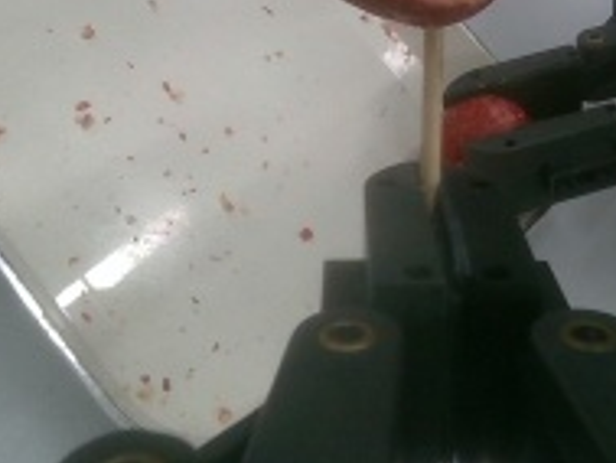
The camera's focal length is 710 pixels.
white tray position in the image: (158, 83)
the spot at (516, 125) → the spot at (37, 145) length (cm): 11.7
